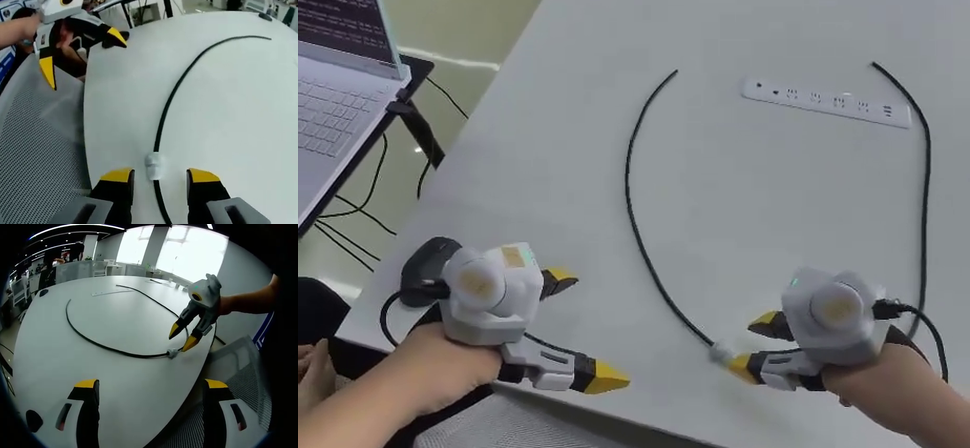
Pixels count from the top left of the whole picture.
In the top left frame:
**Question:** Looking at this photo, is the gland at x=154, y=164 or pixel x=230, y=31 farther from where the picture was taken?
**Answer:** Pixel x=230, y=31

**Question:** From where this photo was taken, how far away is pixel x=222, y=178?
**Answer:** 121 mm

**Question:** How much distance separates the camera from pixel x=183, y=131?
**Answer:** 168 mm

